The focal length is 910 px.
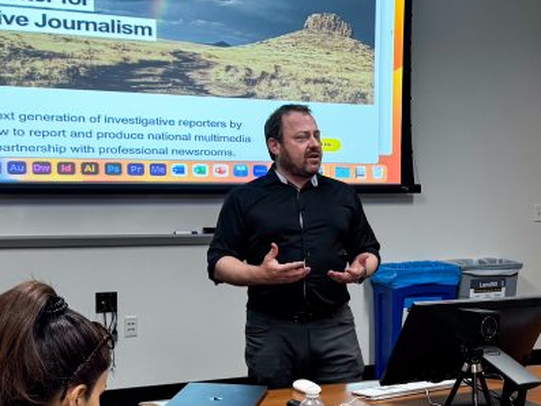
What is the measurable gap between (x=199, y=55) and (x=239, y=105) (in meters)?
0.32

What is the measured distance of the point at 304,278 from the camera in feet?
10.7

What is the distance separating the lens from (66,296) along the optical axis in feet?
15.0

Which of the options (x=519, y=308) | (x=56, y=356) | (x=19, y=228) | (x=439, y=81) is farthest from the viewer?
(x=439, y=81)

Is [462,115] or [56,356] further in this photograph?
[462,115]

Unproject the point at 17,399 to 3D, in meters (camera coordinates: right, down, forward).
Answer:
(-0.43, 0.34, 1.61)

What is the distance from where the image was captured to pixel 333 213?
3420 millimetres

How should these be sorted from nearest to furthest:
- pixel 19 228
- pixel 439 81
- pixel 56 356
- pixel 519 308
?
1. pixel 56 356
2. pixel 519 308
3. pixel 19 228
4. pixel 439 81

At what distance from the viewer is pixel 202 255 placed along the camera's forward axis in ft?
16.0

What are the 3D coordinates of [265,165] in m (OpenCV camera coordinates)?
(-0.02, -0.19, 4.89)

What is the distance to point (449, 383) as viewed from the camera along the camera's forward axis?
2727 millimetres

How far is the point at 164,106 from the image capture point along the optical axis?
469 cm

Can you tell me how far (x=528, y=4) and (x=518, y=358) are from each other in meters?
3.61

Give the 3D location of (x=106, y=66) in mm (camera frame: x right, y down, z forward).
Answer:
(-776, -653, 4573)

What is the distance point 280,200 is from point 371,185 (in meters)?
1.84

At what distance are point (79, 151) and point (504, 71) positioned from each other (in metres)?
2.65

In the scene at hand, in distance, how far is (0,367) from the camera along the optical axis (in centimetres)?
162

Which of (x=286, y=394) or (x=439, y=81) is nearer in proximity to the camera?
(x=286, y=394)

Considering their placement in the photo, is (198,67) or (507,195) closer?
(198,67)

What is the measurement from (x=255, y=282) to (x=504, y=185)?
292 cm

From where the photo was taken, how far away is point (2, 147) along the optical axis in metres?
4.43

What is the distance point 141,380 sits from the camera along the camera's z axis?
4806mm

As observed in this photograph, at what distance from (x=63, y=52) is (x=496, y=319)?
284 cm
